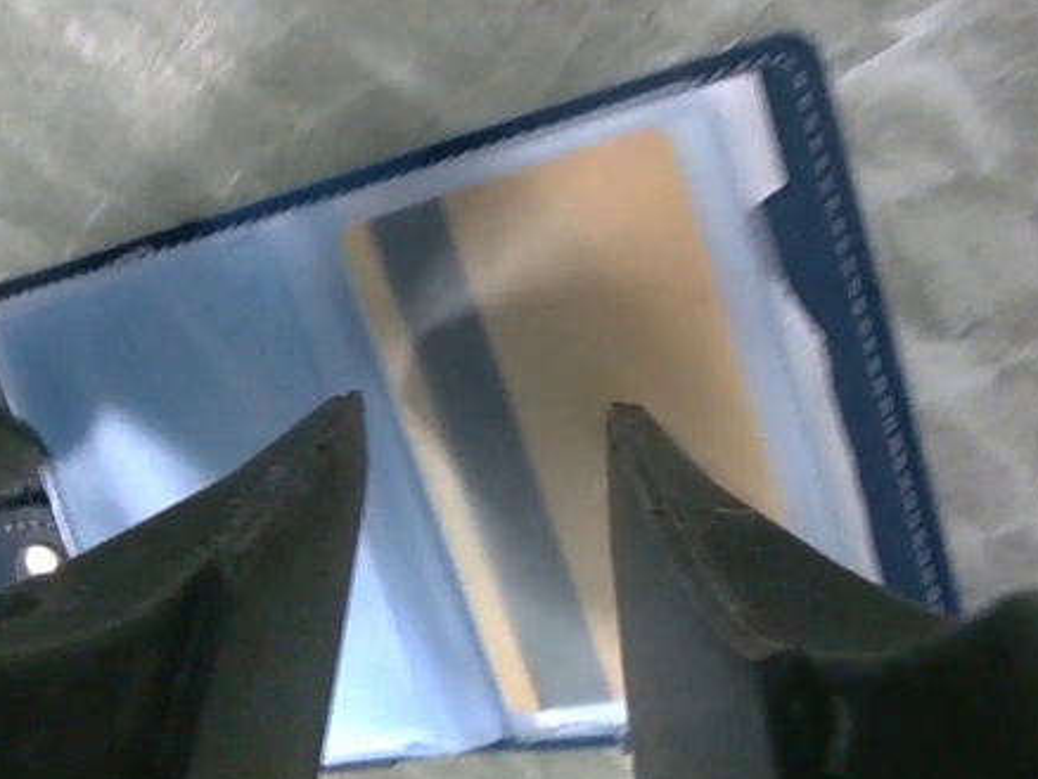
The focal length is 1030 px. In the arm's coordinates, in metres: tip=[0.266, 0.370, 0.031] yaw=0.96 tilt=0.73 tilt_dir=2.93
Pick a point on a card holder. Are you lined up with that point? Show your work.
Card holder: at (603, 256)
Where the gripper would land if lowered straight down: (522, 387)
Gap right in the image ≈ 0.013 m
Gap up in the image ≈ 0.022 m
Image right, in the arm's axes = (cos(yaw), sin(yaw)) = (cos(0.96), sin(0.96)) = (0.574, 0.819)
Image up, in the arm's axes = (-sin(yaw), cos(yaw)) = (-0.819, 0.574)
Move = gap right × image right + gap up × image up = 0.013 × (0.574, 0.819) + 0.022 × (-0.819, 0.574) = (-0.011, 0.023) m
Goal = tip + move = (0.266, 0.370) + (-0.011, 0.023) = (0.255, 0.393) m
Distance to move = √((-0.011)² + 0.023²) = 0.025 m
Lined up (within 0.02 m)? 0.025 ≥ 0.02, so no
